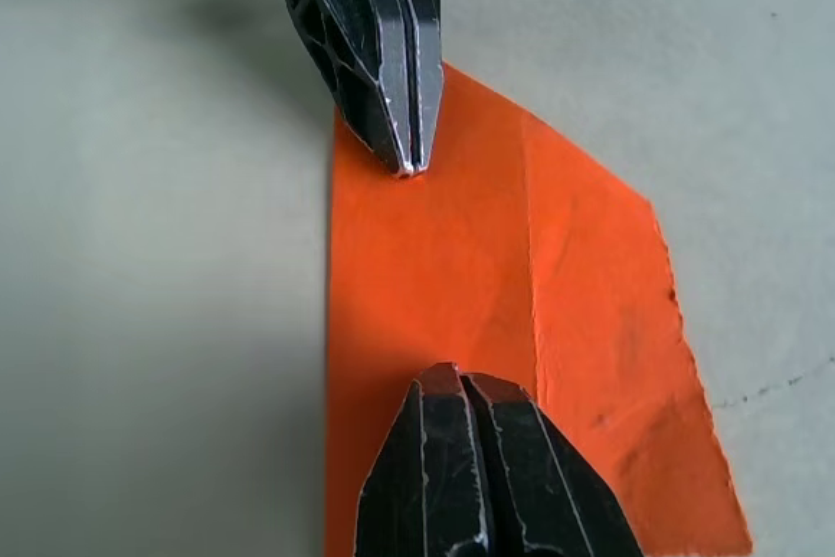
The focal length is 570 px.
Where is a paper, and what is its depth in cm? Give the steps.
Location: (513, 264)
Edge pixels: (328, 323), (676, 307)
Size in pixels = √((676 − 328)² + (323 − 307)²) = 348 px
Actual size ≈ 6.9 cm
Distance = focal length × actual size / size in pixels = 570 × 6.9 / 348 = 11.3 cm
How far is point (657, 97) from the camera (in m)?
0.14
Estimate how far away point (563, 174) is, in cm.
12.4
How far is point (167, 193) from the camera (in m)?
0.12
